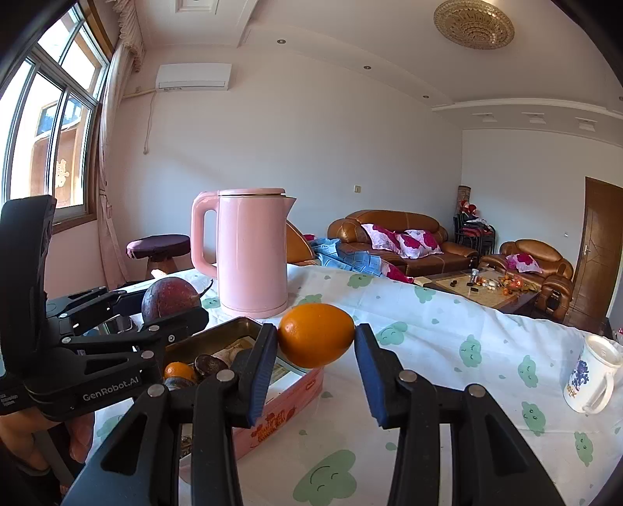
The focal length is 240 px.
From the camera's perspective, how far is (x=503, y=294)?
4.607ft

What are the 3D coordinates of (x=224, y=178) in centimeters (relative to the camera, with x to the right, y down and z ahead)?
(-92.9, -92.3, 221.5)

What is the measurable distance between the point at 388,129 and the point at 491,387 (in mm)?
3487

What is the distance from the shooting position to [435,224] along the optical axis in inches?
129.68

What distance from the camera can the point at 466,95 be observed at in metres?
2.349

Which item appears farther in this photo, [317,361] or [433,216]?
[433,216]

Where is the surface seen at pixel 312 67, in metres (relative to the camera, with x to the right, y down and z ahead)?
(-0.029, -2.463, 2.175)

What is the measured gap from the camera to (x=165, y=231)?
2086mm

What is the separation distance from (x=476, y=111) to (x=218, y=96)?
381.1cm

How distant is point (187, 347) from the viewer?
0.262 meters

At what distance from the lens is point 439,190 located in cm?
357.1

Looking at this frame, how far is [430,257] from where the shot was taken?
2.623 m

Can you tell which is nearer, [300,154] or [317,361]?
[317,361]

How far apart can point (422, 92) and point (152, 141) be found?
3.692 meters

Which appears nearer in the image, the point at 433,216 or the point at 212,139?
the point at 212,139

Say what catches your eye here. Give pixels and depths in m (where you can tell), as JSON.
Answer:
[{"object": "white mug", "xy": [592, 378]}, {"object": "pink tin box", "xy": [280, 413], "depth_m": 0.198}, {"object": "orange", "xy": [316, 335], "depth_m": 0.111}]

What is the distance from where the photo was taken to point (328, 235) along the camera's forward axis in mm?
2816

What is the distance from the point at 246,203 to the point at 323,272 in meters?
0.231
